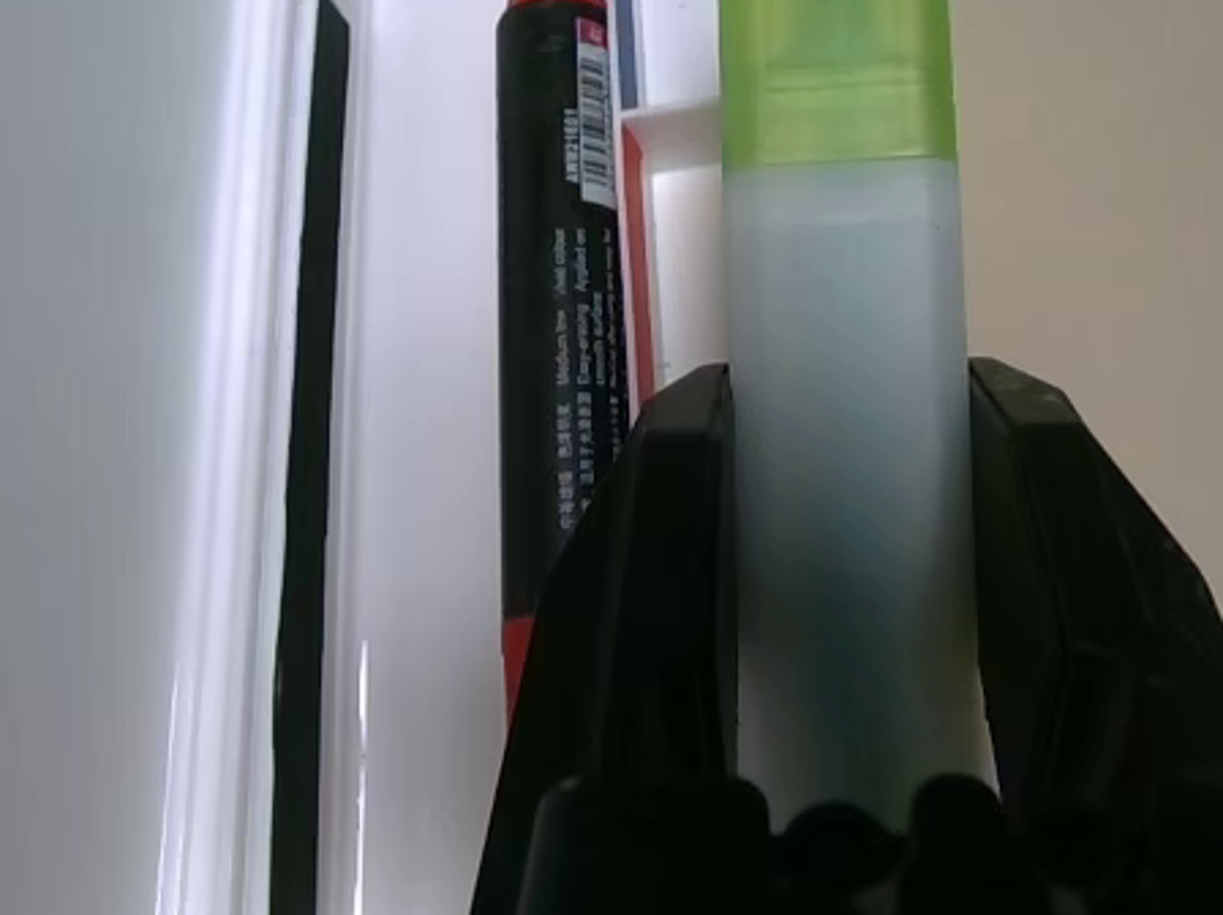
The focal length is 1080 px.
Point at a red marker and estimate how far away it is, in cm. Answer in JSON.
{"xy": [562, 317], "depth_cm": 14.0}
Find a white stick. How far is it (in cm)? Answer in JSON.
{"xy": [848, 442], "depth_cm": 10.6}
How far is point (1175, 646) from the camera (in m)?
0.077
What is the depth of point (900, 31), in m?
0.114
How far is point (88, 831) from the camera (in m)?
0.113
